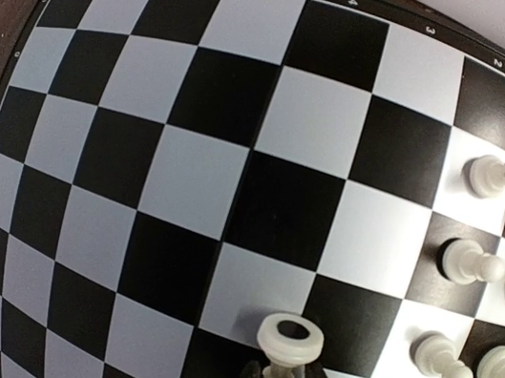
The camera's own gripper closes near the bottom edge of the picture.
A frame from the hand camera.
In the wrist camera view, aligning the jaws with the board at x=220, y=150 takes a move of 2.2 centimeters left and 6.2 centimeters up.
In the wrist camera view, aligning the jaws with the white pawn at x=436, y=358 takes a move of 5.1 centimeters right and 0.4 centimeters up.
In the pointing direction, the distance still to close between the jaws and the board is 3.9 centimeters.
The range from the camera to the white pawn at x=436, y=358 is 9.1 centimeters.
